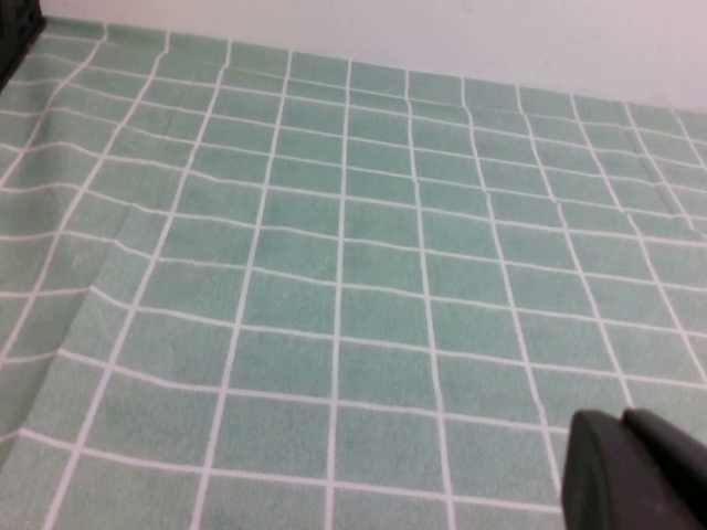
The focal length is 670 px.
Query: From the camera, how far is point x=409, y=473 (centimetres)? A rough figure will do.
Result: 27cm
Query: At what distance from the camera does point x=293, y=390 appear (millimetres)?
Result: 290mm
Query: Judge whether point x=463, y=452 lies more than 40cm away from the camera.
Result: no
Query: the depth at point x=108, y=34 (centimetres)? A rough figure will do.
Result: 51cm
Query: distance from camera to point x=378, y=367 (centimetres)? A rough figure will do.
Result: 31cm
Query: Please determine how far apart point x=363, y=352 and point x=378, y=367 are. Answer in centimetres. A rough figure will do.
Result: 1cm
